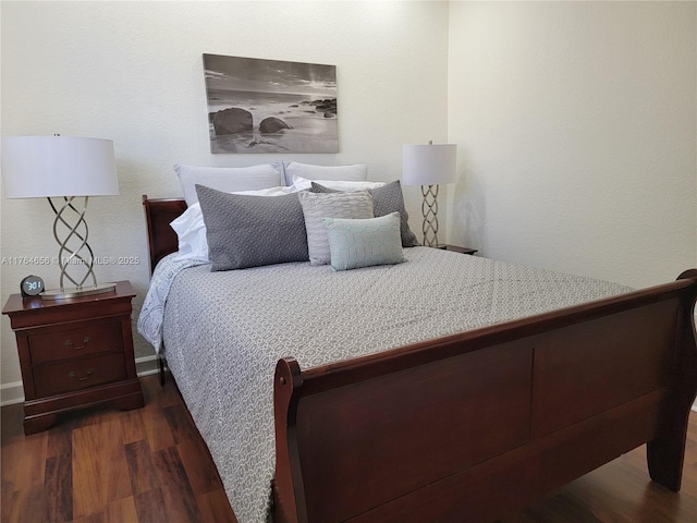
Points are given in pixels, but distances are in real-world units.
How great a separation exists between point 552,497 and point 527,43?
2.64m

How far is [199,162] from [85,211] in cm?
70

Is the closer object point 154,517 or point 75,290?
point 154,517

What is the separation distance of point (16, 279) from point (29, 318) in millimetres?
503

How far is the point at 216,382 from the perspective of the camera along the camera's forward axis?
1.48 meters

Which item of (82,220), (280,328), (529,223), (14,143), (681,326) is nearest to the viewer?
(280,328)

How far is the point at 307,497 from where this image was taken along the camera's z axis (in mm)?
976

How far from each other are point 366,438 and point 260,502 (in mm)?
291

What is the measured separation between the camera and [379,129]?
3477 millimetres

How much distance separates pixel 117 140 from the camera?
2.62 meters

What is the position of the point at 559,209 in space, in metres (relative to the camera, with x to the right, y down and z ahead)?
(1.32, -0.32, 2.93)

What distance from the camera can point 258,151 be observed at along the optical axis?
3.03 meters

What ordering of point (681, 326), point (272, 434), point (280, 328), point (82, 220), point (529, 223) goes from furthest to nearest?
point (529, 223)
point (82, 220)
point (681, 326)
point (280, 328)
point (272, 434)

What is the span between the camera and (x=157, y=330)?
7.66ft

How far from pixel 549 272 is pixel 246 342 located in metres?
1.42

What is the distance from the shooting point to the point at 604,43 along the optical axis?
2551mm

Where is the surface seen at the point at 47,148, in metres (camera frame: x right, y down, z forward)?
(-1.34, -0.50, 2.08)

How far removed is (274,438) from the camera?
1.02m

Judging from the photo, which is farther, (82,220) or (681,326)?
(82,220)

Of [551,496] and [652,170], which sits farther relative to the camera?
[652,170]

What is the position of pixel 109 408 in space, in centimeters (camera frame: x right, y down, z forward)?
(-125, 77, 245)

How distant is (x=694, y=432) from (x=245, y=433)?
2029 millimetres

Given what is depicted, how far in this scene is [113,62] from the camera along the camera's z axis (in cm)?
257
